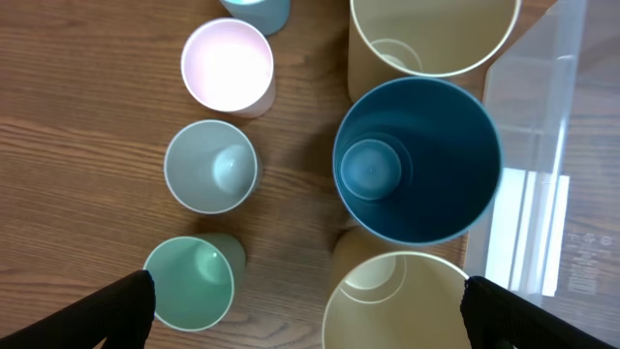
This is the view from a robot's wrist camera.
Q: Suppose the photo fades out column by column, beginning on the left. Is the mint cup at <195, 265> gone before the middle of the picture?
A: Yes.
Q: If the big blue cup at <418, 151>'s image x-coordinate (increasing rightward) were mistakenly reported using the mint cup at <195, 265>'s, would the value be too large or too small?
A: Too small.
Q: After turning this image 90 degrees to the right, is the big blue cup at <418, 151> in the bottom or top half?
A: Bottom.
